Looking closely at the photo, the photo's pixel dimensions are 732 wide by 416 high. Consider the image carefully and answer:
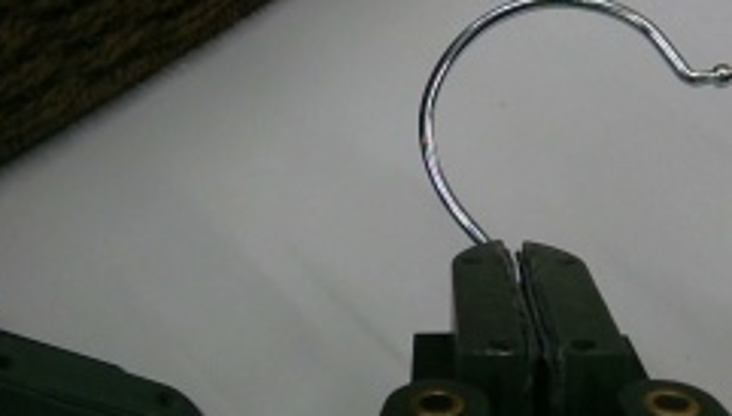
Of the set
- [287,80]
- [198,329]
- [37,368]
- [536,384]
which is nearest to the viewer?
[536,384]

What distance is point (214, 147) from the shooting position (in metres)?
0.22

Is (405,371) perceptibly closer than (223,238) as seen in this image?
Yes

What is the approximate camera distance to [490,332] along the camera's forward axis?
7.5 centimetres

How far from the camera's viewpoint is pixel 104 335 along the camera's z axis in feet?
0.61

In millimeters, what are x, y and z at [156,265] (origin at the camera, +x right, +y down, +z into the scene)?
(-59, 17, 198)

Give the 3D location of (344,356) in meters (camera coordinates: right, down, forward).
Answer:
(-0.005, 0.039, 0.173)

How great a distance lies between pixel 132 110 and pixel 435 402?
19.4cm

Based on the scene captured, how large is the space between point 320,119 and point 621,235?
10.2cm

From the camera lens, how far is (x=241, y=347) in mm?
179

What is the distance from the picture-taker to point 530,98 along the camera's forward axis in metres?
0.21

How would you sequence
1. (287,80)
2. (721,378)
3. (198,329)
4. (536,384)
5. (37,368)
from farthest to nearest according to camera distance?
(287,80) > (198,329) > (721,378) > (37,368) > (536,384)

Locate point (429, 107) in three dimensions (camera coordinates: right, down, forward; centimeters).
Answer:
(2.1, -3.2, 21.3)

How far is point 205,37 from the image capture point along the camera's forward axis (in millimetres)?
241

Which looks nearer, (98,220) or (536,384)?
(536,384)

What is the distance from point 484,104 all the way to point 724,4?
98 millimetres

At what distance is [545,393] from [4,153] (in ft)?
0.65

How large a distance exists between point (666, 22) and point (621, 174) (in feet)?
0.23

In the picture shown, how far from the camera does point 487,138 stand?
207mm

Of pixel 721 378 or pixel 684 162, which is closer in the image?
pixel 721 378

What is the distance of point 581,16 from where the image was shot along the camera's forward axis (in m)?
0.23

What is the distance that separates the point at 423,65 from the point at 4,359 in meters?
0.16

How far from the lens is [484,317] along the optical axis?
0.258ft
